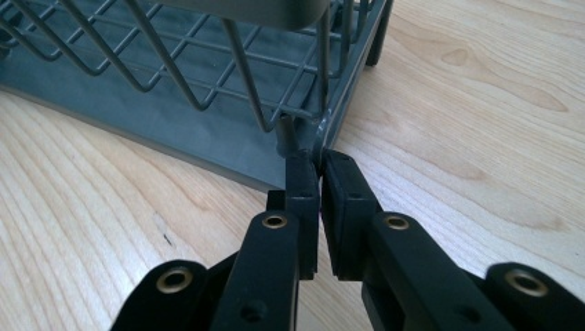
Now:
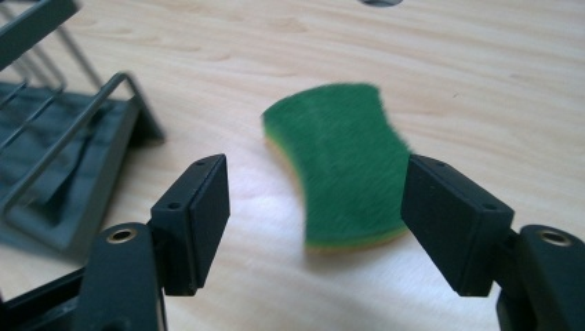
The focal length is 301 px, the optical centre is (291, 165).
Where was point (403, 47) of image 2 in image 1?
out of view
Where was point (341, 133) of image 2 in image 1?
out of view
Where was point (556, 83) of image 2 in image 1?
out of view
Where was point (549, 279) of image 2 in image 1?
on the gripper
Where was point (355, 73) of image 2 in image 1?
out of view
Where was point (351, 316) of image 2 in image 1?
out of view
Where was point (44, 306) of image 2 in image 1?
on the gripper
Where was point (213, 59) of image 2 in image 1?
[521, 222]
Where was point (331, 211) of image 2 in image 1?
out of view
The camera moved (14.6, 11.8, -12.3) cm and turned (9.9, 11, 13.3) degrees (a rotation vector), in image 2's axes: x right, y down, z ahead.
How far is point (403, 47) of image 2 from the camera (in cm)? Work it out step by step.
Same point in image 1: out of view, so can't triangulate
Depth ≈ 25.9 cm
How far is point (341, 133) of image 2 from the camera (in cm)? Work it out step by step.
Same point in image 1: out of view, so can't triangulate
Depth ≈ 16.9 cm
